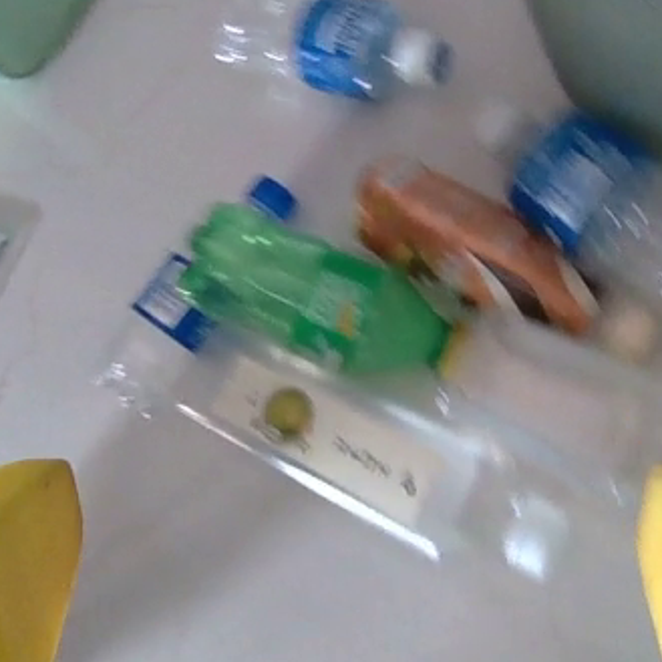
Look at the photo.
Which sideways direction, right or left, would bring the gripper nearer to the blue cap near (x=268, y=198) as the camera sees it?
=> Left.
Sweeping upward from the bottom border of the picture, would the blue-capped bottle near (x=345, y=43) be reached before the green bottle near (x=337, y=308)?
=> No.
